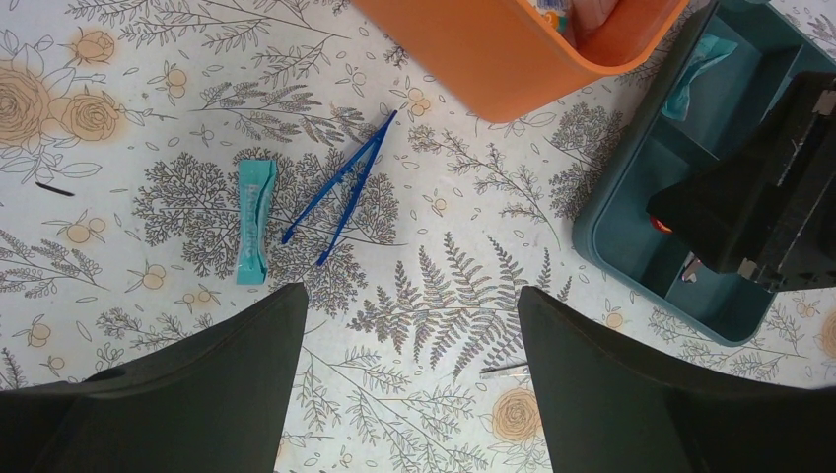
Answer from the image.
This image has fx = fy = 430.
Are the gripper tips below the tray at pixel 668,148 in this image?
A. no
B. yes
B

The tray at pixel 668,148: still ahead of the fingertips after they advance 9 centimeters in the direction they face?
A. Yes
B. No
A

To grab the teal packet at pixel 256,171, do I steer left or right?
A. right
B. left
B

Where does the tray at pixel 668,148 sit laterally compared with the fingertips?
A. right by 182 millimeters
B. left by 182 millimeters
A

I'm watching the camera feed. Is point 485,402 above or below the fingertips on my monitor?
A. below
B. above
A

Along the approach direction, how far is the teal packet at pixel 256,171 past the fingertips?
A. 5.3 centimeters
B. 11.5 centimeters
B

